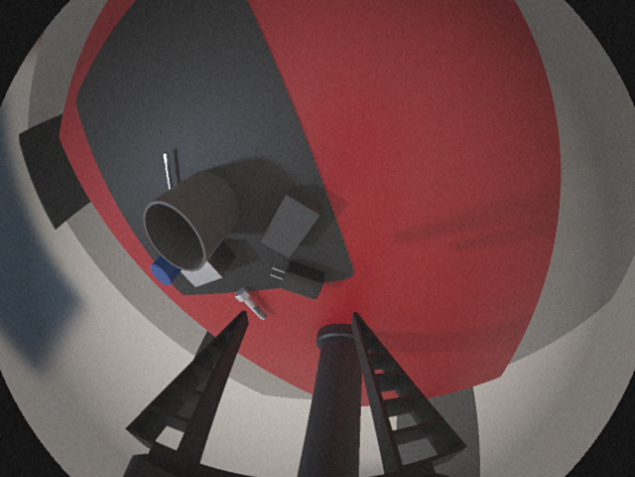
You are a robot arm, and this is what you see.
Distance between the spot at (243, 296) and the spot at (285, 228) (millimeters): 150
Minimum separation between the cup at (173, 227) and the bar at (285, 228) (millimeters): 36
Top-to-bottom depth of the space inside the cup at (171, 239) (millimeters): 67
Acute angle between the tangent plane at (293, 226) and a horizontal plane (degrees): 0
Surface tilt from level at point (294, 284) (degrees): 1
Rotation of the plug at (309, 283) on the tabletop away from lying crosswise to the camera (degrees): 18
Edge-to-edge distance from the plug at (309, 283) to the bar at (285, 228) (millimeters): 20
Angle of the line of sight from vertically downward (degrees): 37
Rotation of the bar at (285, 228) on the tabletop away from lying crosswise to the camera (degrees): 59
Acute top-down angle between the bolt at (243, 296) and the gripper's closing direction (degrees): 63
